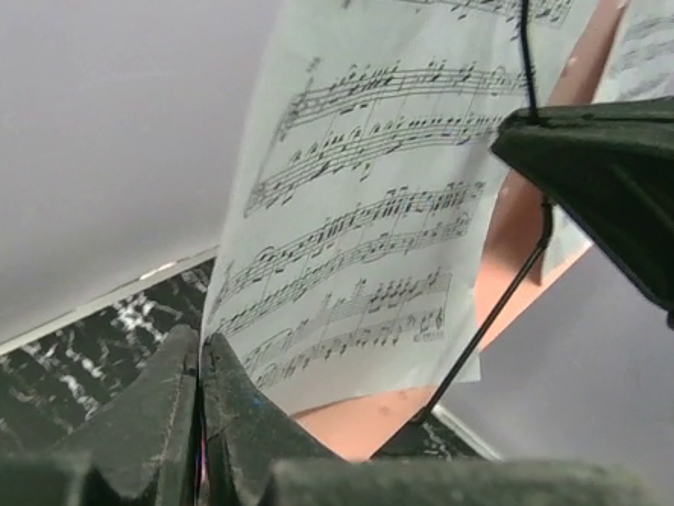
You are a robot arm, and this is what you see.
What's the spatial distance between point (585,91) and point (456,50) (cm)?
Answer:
16.3
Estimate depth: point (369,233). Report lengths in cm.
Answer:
20.4
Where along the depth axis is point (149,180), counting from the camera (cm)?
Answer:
78.5
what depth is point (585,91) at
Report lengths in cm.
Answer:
33.2
